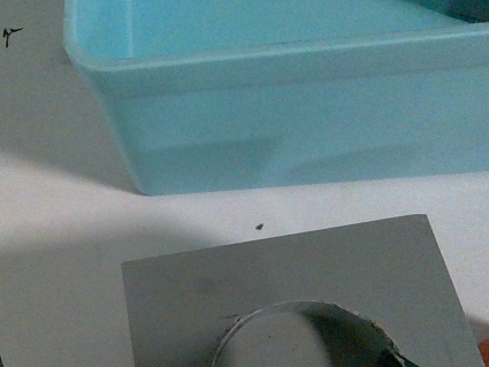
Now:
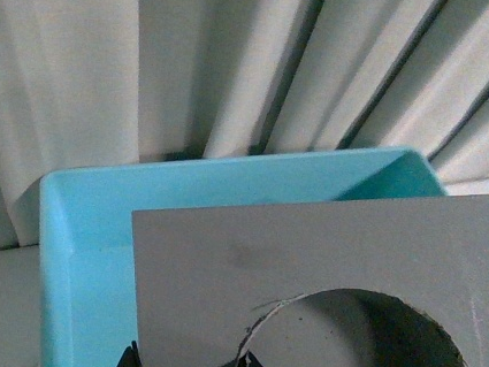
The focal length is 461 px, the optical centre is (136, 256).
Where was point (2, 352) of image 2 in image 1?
[34, 20]
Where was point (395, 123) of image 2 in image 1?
out of view
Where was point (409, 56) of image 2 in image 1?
out of view
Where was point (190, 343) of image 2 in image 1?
moved
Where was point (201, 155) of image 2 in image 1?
out of view
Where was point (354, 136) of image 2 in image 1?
out of view
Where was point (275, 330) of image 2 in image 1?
moved
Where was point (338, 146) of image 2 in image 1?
out of view
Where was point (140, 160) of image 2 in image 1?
out of view
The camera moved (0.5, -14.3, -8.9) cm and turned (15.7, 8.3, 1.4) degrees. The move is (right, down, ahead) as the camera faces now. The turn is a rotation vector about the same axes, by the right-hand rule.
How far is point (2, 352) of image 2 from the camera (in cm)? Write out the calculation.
Same point in image 1: (34, 20)
Lens distortion: small
With the camera's turn undone = (34, 20) rotated by (-15.7, -8.3, -1.4) degrees = (-30, 160)
Disparity in y = 160 - 352 = -192 px
Pixels from centre = 160 - 256 = -96 px
Depth = (focal length * move down - pixels from centre * move ahead) / disparity = (461 * (-14.3) - (-96) * (-8.9)) / (-192) = (-6592.3 - 854.4) / (-192) = -7446.7 / (-192) = 38.8 cm
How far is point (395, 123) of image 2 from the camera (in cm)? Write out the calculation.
Same point in image 1: out of view, so can't triangulate
Estimated depth: about 37.9 cm
